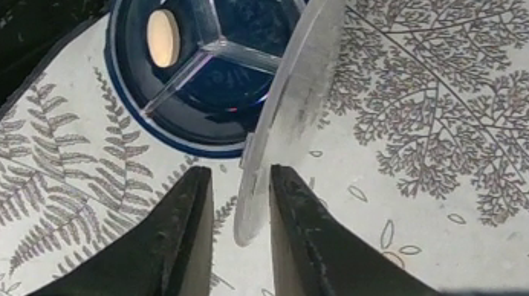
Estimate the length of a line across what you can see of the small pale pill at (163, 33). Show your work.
Actual size: about 1.9 cm
Opposite edges: (163, 9), (163, 67)
Apparent size = 67 - 9 = 58 px
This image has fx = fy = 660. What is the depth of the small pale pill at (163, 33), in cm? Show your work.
Distance from the camera = focal length * actual size / apparent size = 660 * 1.9 / 58 = 21.6 cm
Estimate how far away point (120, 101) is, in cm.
24.3
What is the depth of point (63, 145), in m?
0.254
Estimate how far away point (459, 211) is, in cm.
21.5
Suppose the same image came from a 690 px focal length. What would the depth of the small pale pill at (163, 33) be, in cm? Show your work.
Distance from the camera = focal length * actual size / apparent size = 690 * 1.9 / 58 = 22.6 cm
